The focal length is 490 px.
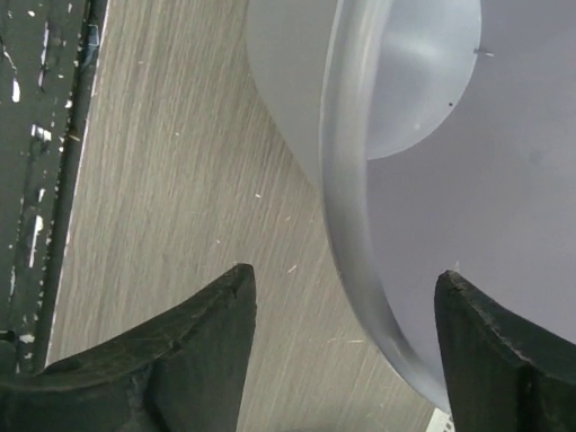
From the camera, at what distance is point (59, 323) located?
400 millimetres

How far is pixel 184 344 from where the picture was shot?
0.088 meters

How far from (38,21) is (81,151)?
83 mm

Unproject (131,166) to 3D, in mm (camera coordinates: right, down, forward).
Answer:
(-110, -35, 365)

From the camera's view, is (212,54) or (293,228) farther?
(293,228)

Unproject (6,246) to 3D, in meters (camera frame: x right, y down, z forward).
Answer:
(-0.194, 0.021, 0.366)

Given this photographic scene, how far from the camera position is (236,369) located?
0.404ft

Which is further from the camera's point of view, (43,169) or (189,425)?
(43,169)

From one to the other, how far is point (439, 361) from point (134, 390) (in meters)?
0.102

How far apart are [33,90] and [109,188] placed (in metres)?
0.078

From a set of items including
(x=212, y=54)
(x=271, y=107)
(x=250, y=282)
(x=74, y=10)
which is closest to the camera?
(x=250, y=282)

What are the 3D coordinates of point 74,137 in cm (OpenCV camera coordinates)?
(-14.1, -5.3, 34.9)

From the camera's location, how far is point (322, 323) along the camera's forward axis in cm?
46.7

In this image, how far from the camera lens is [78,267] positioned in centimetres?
38.6

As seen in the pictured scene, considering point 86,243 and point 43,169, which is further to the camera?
point 86,243

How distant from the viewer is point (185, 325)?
9.8 centimetres

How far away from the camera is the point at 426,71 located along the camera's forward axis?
388mm

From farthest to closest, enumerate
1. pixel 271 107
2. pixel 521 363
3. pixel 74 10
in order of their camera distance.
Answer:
pixel 271 107 > pixel 74 10 > pixel 521 363

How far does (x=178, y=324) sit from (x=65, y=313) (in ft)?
1.105

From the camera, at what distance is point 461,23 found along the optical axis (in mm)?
379

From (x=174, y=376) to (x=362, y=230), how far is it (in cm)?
6.1

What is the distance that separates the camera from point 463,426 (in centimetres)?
10.3

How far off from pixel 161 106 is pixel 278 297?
19.1cm
